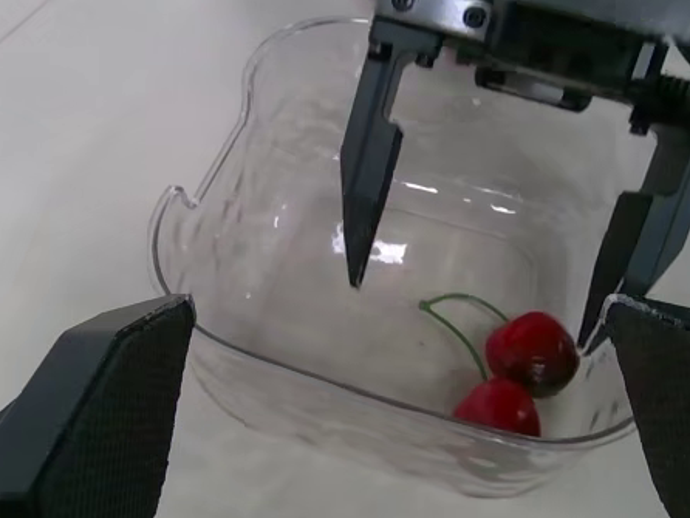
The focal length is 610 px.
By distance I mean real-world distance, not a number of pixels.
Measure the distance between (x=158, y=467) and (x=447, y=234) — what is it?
0.660 ft

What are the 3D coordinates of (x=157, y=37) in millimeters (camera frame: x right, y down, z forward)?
(-101, -119, 327)

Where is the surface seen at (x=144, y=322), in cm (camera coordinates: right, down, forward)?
(-2.7, 0.9, 8.2)

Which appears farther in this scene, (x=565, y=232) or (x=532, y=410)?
(x=565, y=232)

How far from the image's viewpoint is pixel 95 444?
0.208 ft

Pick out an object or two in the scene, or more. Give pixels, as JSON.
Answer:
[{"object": "clear bowl", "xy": [268, 240]}]

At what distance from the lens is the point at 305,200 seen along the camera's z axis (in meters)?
0.268

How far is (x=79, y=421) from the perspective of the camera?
6.1 centimetres

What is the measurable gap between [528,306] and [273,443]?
0.117m

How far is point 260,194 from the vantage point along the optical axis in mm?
266

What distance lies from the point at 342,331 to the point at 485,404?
0.206 ft

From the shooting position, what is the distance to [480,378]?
226mm

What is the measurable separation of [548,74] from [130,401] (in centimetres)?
13.2

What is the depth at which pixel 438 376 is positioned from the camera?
0.225 m

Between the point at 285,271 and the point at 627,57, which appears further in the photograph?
the point at 285,271

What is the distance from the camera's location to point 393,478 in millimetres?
200

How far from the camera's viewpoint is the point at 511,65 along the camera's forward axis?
6.26 inches

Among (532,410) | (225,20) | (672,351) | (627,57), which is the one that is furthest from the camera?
(225,20)
